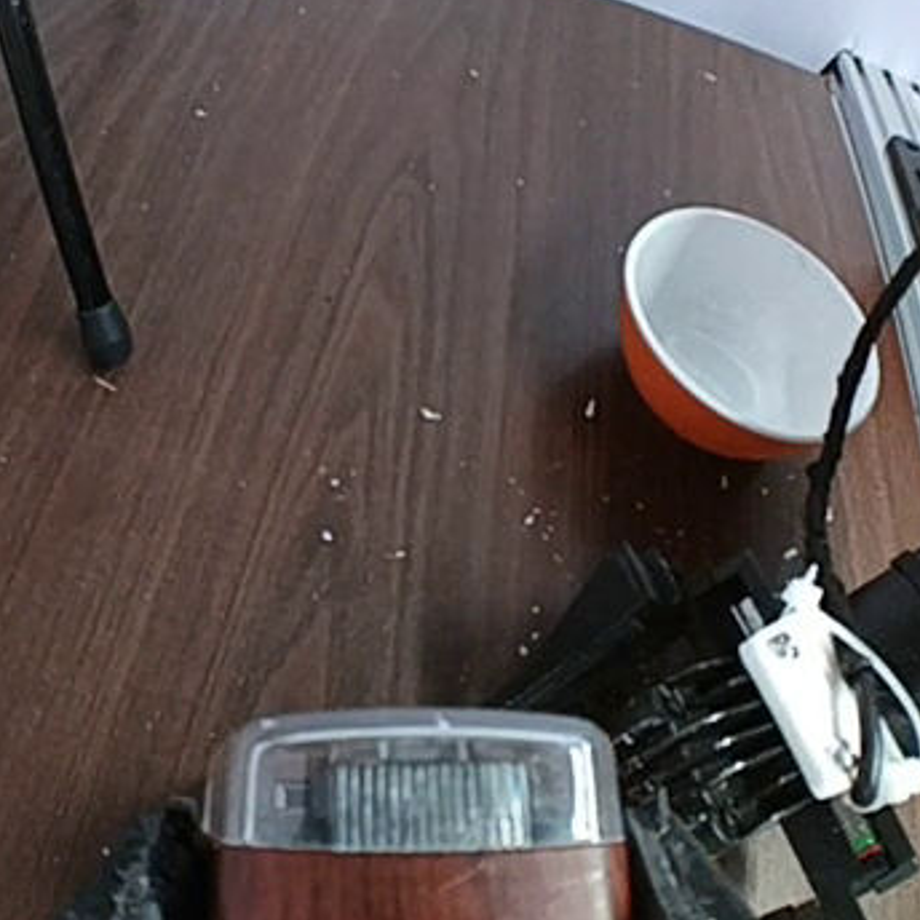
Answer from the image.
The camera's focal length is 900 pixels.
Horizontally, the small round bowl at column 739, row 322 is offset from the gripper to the right.
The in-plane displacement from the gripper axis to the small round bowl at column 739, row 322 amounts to 5.7 in to the right and 1.7 in down.
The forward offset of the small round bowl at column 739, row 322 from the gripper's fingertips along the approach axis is 11.8 in.
